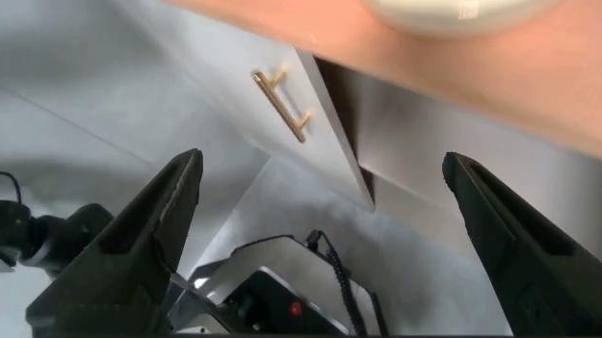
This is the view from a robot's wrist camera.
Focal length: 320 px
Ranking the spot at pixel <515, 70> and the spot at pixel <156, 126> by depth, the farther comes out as the spot at pixel <156, 126>.
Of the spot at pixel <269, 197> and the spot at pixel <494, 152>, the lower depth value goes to the spot at pixel <494, 152>.
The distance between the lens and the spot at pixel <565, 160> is 0.455 m.
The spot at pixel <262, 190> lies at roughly 1.038 m from the camera.
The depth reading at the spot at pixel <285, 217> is 0.997 m.
